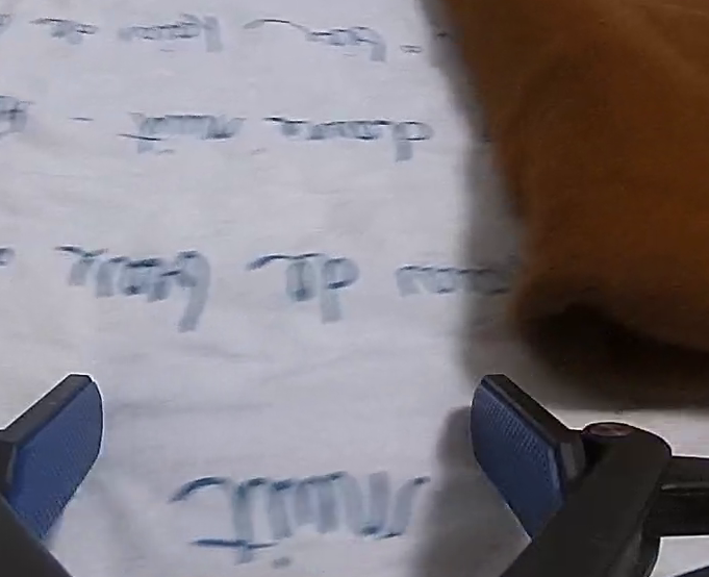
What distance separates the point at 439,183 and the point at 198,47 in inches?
4.28

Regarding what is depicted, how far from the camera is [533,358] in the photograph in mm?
182

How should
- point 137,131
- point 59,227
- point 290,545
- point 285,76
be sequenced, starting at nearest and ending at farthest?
point 290,545, point 59,227, point 137,131, point 285,76

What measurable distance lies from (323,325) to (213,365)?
0.091ft

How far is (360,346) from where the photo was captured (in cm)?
17.9

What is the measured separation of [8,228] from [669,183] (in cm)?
16.6

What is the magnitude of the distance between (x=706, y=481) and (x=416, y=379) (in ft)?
0.287

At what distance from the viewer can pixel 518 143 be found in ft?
0.679

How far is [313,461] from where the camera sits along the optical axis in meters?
0.156

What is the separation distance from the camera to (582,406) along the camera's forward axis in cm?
17.2

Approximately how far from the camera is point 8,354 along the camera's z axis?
163mm

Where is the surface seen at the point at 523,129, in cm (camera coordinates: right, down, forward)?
(4.6, -4.2, 20.7)

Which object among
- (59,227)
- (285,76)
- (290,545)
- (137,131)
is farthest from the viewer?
(285,76)

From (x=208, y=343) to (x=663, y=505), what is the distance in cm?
11.0

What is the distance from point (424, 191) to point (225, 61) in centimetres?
9.3

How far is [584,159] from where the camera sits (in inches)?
6.90

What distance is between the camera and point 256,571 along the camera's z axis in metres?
0.137

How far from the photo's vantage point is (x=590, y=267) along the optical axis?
0.515ft

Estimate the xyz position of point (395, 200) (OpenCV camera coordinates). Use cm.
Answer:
(1.1, -2.4, 21.7)

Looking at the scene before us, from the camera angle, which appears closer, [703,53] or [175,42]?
[703,53]

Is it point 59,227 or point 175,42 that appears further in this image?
point 175,42

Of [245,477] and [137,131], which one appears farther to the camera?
[137,131]

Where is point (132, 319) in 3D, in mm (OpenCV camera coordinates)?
(-51, 8, 176)
